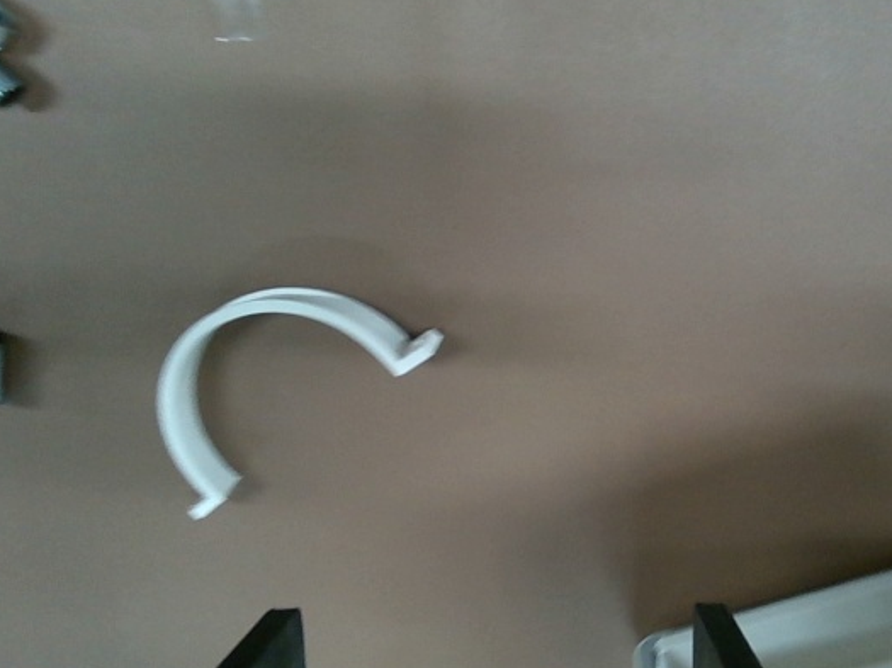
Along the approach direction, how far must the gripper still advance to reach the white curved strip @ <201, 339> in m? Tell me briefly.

I'd say 0.216 m.

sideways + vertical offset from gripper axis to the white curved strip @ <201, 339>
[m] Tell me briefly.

Correction is 0.186 m left and 0.061 m up.

